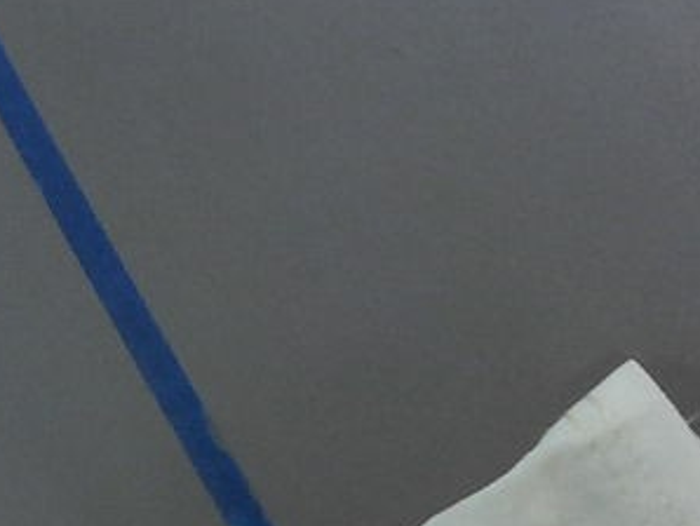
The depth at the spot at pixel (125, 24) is 277 millimeters.
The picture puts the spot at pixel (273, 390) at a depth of 258 millimeters.
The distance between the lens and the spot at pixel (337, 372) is 254 millimeters.
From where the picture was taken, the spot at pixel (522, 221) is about 245 millimeters away.
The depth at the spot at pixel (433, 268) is 250 millimeters.
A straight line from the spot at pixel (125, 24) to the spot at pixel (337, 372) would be 104 millimeters long.
